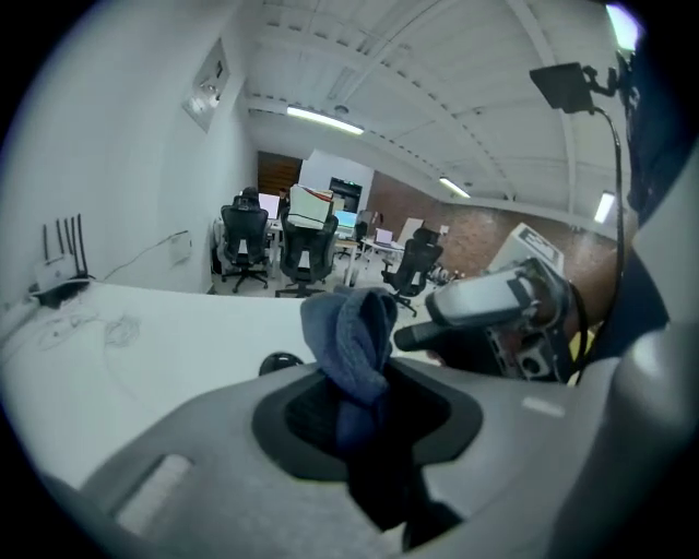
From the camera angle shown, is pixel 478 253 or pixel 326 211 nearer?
pixel 326 211

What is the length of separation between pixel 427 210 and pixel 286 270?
5430mm

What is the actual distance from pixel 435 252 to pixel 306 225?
1388mm

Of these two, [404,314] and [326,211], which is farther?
[404,314]

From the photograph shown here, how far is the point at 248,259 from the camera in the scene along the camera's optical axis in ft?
5.440

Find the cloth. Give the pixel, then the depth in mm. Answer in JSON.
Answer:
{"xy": [352, 340], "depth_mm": 79}

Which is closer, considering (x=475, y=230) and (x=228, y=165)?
(x=228, y=165)

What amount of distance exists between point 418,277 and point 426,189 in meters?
3.554

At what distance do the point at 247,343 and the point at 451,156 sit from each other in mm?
4076

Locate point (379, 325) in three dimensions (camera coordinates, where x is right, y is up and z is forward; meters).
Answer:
(0.012, -0.029, 0.091)

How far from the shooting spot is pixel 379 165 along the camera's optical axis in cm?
339.7

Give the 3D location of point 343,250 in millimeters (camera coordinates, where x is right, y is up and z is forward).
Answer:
(-390, 704, 4420)

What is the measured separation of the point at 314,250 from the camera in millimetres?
1507

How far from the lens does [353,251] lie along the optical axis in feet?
7.265

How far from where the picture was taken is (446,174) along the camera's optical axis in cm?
350.2

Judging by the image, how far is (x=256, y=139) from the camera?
263.2 centimetres

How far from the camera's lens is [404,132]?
2.356m

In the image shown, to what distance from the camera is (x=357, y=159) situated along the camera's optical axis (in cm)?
320.1
